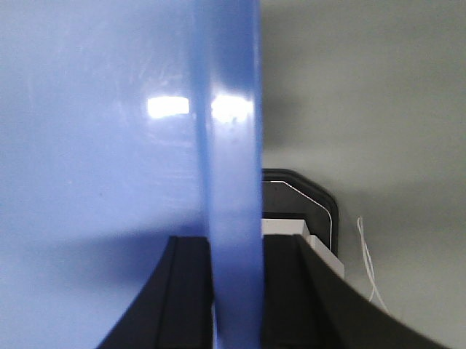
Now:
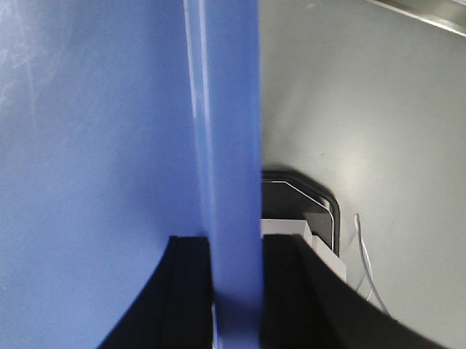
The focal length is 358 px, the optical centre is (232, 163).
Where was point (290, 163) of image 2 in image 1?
[290, 161]
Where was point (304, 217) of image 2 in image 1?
[303, 216]
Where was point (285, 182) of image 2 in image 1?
[283, 182]
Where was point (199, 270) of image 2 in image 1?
on the gripper
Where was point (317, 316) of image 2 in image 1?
on the gripper
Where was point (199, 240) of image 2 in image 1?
on the gripper
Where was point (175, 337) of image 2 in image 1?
on the gripper
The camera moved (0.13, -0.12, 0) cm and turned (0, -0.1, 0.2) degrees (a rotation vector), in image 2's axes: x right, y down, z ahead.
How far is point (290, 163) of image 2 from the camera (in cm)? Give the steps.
Match in image 1: (290, 161)
Lens distortion: small
Corrected for the turn = (290, 161) rotated by (0, 0.1, -0.2) degrees = (291, 161)
Disparity in y = 161 − 163 = -2 px, too small to triangulate
Depth ≈ 96.3 cm
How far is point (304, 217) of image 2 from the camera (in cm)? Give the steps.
Match in image 1: (303, 216)
Lens distortion: small
Corrected for the turn = (303, 216) rotated by (0, 0.1, -0.2) degrees = (304, 216)
Disparity in y = 216 − 217 = -1 px, too small to triangulate
Depth ≈ 104.7 cm
